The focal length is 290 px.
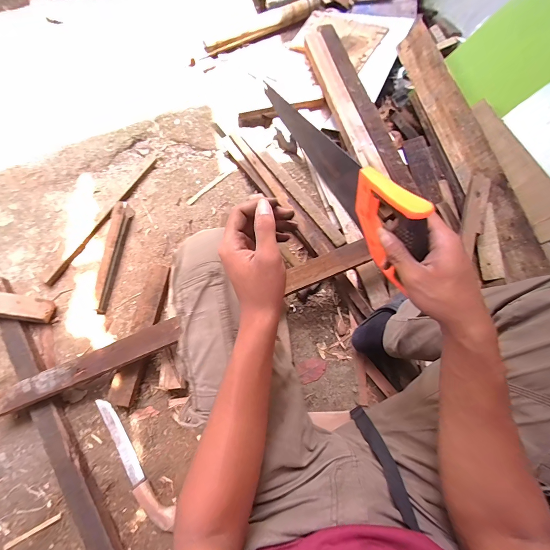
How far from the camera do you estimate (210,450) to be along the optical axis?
29.2 centimetres

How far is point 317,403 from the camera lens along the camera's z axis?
2.554 ft

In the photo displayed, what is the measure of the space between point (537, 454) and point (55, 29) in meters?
2.055

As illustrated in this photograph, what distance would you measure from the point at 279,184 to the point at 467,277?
73.5 cm

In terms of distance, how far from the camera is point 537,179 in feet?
2.376

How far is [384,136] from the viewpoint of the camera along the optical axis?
88.7cm

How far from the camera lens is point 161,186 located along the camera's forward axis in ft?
3.294

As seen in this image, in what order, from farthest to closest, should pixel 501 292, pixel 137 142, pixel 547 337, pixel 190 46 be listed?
1. pixel 190 46
2. pixel 137 142
3. pixel 501 292
4. pixel 547 337

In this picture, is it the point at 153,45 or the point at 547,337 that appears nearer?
the point at 547,337

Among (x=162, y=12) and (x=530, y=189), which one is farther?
(x=162, y=12)

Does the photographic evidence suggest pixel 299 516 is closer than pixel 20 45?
Yes

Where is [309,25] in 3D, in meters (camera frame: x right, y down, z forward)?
(0.138, -0.999, 1.172)

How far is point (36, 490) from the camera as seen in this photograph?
0.722 metres

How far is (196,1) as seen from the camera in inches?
53.34

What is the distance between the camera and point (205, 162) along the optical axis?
41.52 inches

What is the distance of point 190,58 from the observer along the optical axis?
1202 millimetres

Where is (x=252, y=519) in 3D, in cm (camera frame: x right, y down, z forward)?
(-2.7, 29.0, 34.6)

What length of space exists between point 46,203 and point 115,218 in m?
0.300

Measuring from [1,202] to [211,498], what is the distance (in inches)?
47.03

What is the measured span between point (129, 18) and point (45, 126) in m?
0.661

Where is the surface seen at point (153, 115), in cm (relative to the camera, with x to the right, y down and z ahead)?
(-47.9, -62.8, 114.9)

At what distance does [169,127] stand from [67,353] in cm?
85.2

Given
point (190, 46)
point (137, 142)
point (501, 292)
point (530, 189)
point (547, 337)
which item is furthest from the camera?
point (190, 46)
